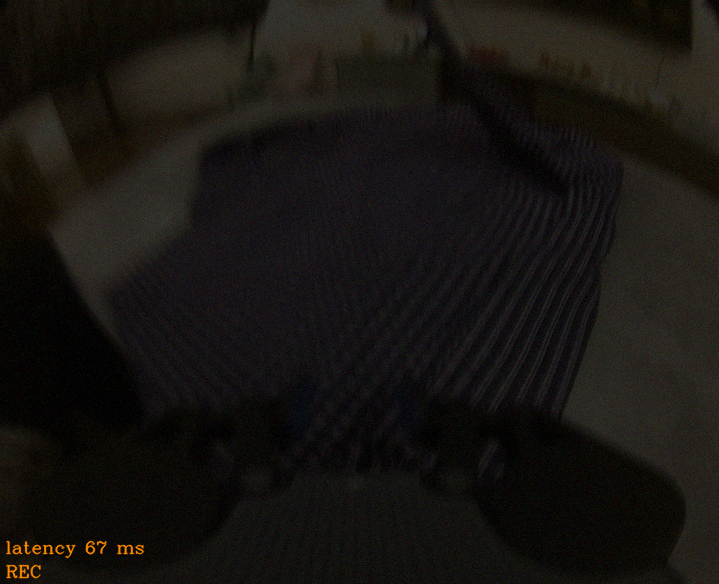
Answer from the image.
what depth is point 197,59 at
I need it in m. 2.171
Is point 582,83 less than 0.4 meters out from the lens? No.
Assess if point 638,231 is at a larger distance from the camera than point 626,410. Yes.
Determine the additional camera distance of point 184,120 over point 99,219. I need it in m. 2.225
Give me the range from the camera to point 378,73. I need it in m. 1.413
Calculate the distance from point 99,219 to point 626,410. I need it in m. 0.735
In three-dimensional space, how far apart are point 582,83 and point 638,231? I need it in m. 1.367
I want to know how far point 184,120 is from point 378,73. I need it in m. 2.287
